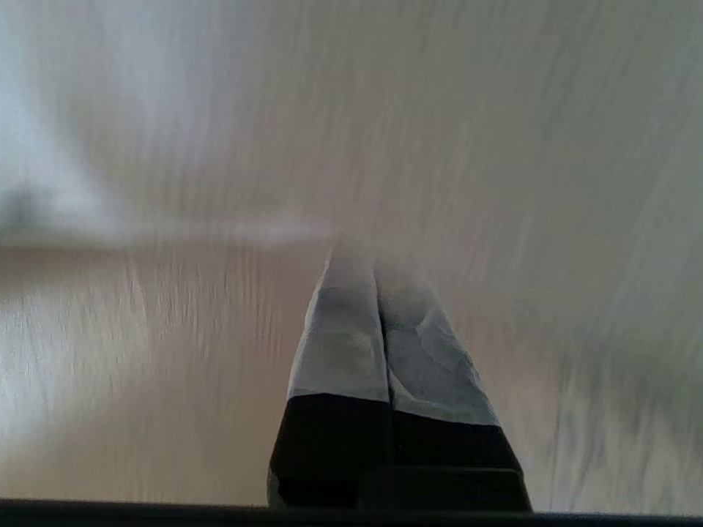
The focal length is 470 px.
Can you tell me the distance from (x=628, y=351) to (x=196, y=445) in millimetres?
308

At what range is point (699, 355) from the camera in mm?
233

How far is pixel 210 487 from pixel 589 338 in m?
0.304

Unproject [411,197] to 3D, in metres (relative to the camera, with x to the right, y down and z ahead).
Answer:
(0.033, -0.036, 0.263)

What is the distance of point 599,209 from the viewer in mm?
233

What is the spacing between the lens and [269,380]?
327 millimetres

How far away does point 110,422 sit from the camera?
0.397 m

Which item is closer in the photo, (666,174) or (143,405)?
(666,174)

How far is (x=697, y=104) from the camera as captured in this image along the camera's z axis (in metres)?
0.211

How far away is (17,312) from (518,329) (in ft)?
1.358

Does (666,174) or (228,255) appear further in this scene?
(228,255)

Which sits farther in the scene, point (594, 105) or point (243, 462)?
point (243, 462)

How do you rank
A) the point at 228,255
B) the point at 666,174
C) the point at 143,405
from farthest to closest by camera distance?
the point at 143,405 → the point at 228,255 → the point at 666,174

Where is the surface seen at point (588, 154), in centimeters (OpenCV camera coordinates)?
(11.2, -5.2, 22.8)

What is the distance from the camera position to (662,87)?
0.214 m

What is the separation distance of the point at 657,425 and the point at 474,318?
4.11 inches

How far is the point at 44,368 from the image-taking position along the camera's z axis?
16.17 inches

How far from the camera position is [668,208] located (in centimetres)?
22.3

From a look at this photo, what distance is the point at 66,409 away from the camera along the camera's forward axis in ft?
1.359

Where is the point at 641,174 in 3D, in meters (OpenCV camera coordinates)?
(0.134, -0.041, 0.223)

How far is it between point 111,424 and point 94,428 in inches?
0.94

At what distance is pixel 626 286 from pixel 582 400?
6.6cm

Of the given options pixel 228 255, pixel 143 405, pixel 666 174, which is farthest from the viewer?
pixel 143 405
